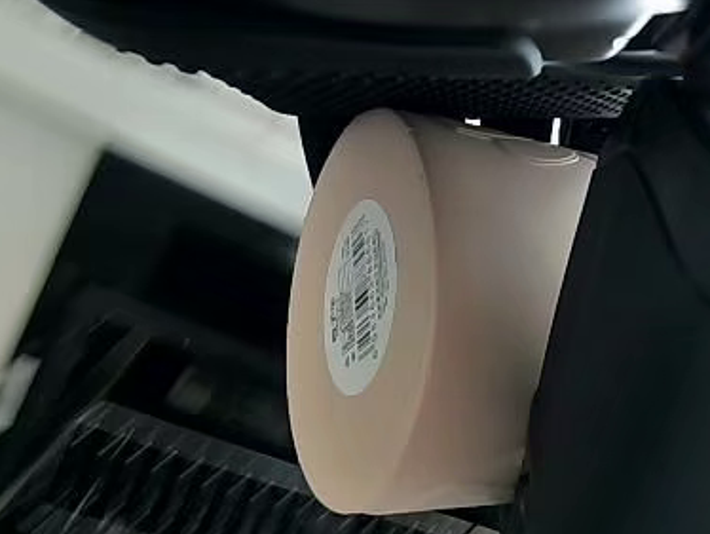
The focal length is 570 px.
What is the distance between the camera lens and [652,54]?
0.056m

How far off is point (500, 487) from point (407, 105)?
2.44 inches

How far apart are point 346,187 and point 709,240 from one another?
6.5cm

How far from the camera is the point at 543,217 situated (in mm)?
84

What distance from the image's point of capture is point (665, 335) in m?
0.057

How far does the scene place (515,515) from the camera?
0.084 meters

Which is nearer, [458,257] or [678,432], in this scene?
[678,432]

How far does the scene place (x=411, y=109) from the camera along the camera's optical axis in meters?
0.095

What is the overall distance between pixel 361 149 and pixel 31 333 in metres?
0.434

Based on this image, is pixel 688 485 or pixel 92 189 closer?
pixel 688 485

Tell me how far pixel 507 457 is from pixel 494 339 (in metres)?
0.018

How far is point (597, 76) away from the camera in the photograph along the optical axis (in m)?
0.080

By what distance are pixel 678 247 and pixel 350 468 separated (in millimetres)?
63

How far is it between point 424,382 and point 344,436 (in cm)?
2.3

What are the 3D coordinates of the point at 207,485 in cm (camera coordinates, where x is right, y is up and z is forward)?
(-11.3, -17.5, 51.6)

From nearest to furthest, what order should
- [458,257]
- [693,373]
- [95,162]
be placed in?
[693,373] < [458,257] < [95,162]

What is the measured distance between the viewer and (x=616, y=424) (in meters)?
0.063

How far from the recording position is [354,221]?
10.0 centimetres

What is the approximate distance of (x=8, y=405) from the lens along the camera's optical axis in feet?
1.579

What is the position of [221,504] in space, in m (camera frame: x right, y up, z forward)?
(-0.104, -0.193, 0.522)

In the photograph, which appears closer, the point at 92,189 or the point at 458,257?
the point at 458,257

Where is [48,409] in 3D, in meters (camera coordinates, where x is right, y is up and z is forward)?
(-0.216, -0.101, 0.484)

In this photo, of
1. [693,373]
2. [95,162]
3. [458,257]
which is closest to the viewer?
[693,373]
